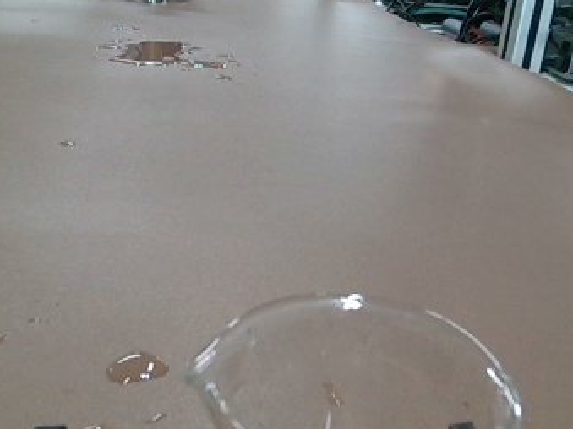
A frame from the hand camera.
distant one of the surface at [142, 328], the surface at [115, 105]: The surface at [115, 105].
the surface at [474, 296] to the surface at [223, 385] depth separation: 6.6 centimeters.
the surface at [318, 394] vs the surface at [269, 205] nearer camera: The surface at [318, 394].
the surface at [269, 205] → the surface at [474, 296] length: 11.3 centimeters.
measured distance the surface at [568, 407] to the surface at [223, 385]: 10.4 centimeters.
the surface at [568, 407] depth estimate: 19.7 centimeters.
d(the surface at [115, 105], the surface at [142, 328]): 28.8 centimeters.
